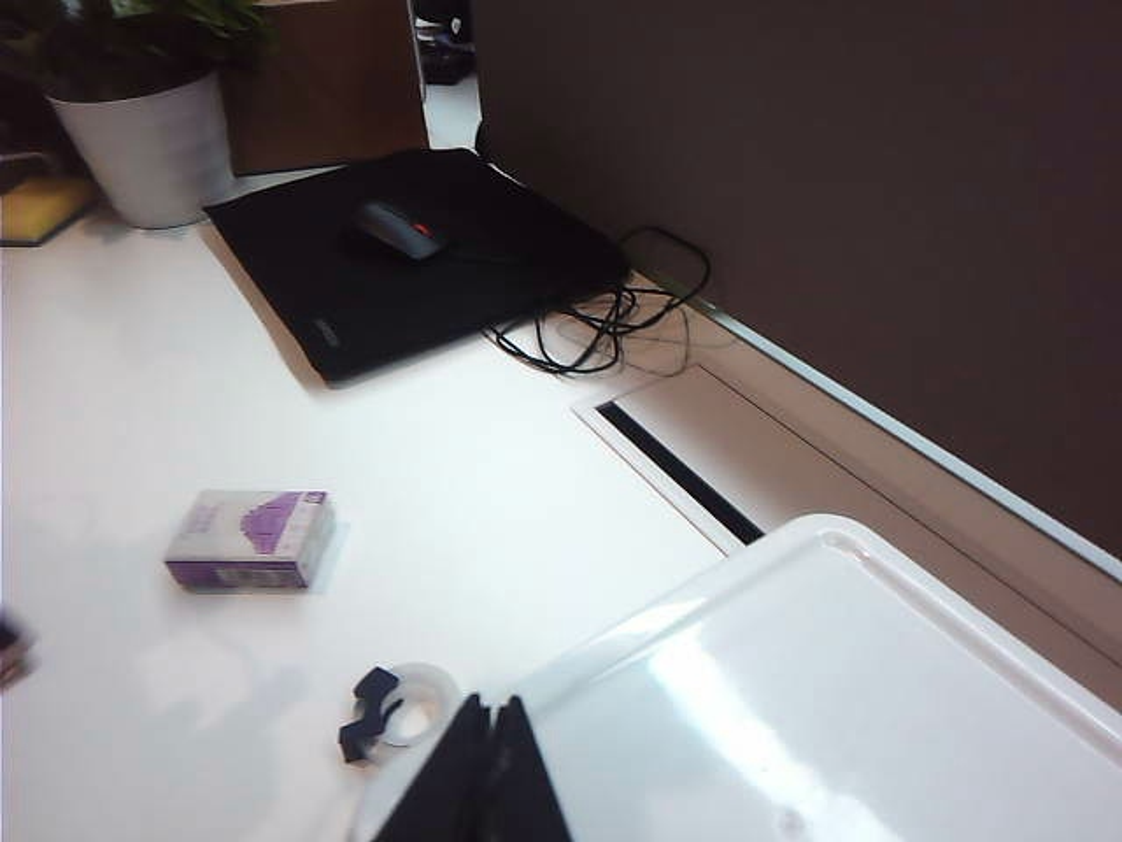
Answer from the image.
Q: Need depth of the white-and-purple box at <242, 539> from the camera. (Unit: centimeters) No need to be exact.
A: 43 centimeters.
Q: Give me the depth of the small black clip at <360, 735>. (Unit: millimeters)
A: It's about 353 millimeters away.
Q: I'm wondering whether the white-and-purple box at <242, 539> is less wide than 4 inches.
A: yes
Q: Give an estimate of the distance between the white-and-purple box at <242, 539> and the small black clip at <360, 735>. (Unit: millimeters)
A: They're about 139 millimeters apart.
